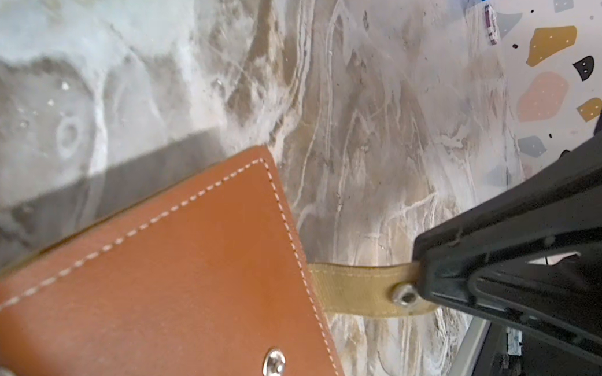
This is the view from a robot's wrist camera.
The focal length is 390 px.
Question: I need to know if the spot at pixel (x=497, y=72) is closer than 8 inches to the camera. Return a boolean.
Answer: False

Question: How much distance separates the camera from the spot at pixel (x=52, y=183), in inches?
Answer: I'd estimate 3.1 inches.

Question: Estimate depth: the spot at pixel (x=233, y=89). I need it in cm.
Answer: Looks like 13.0 centimeters.

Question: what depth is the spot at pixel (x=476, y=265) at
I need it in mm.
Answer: Roughly 118 millimeters.

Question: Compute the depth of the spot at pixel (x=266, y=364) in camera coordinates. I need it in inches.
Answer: 3.8 inches, roughly.

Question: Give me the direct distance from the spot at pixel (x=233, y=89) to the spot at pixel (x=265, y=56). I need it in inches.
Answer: approx 0.9 inches

